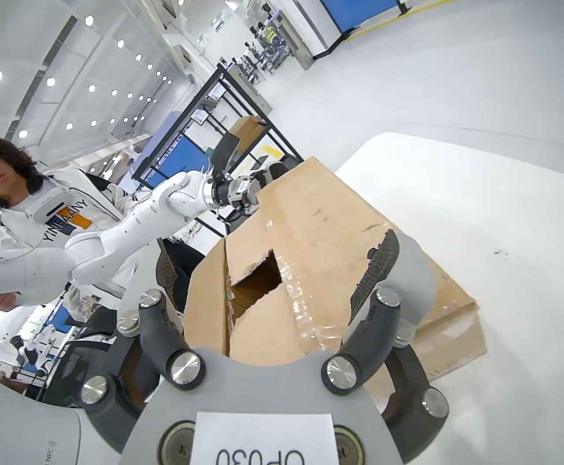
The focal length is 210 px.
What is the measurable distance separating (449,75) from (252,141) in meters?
1.50

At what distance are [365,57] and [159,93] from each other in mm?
4239

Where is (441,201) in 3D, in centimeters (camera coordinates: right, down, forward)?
(27.7, -3.9, 32.5)

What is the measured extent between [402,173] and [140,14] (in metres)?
5.07

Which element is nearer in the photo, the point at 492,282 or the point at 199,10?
the point at 492,282

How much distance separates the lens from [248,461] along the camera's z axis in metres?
0.04

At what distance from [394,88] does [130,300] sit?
2380 millimetres

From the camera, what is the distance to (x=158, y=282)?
0.302ft

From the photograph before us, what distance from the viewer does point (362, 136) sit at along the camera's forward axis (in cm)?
173.1

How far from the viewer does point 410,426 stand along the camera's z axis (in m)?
0.06

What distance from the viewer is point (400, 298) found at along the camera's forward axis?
76 mm

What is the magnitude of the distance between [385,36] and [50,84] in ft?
14.99

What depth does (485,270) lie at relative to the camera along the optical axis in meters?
0.24

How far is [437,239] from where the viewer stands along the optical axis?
0.30 m

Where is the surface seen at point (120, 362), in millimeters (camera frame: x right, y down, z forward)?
(-51, 47, 72)

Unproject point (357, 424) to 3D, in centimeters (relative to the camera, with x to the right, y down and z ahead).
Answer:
(2.2, 4.8, 4.9)

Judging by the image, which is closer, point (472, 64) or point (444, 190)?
point (444, 190)

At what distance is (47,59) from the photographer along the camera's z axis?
2473 millimetres

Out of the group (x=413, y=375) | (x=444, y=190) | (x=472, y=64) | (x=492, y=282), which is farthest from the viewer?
(x=472, y=64)

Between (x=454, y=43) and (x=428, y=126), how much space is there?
98.4 centimetres

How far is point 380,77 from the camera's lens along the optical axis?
2056 mm

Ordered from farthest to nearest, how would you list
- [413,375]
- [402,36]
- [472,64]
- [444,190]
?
[402,36]
[472,64]
[444,190]
[413,375]

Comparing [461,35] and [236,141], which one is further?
[461,35]
